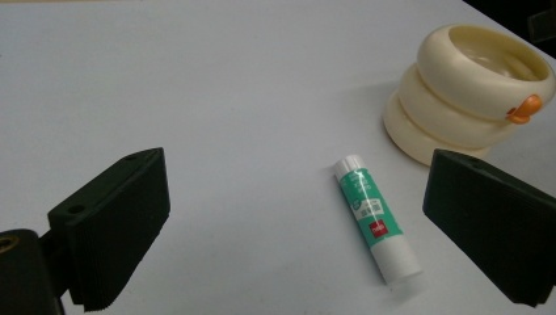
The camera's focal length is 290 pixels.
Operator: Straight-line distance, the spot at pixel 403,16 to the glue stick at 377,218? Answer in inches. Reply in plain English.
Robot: Between the spot at pixel 403,16 and the glue stick at 377,218, the distance is 16.1 in.
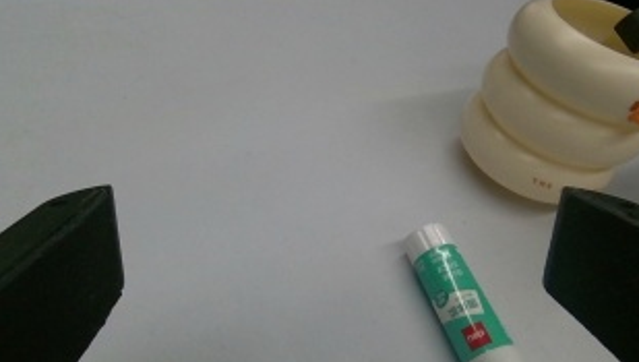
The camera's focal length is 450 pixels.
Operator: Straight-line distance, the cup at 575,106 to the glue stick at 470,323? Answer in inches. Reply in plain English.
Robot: Between the cup at 575,106 and the glue stick at 470,323, the distance is 5.1 in.
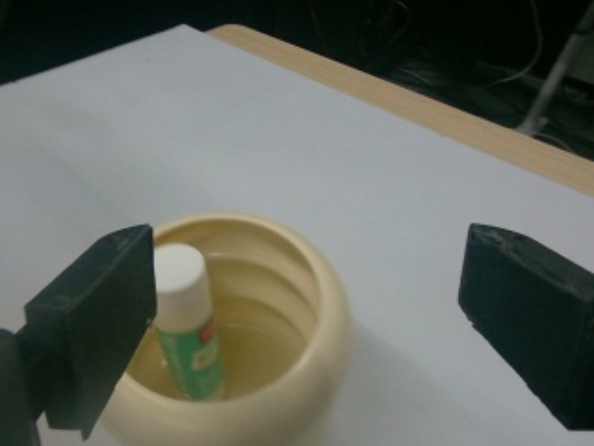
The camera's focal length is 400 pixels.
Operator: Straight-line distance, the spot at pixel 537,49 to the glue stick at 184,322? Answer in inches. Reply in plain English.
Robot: Between the spot at pixel 537,49 and the glue stick at 184,322, the distance is 63.1 in.
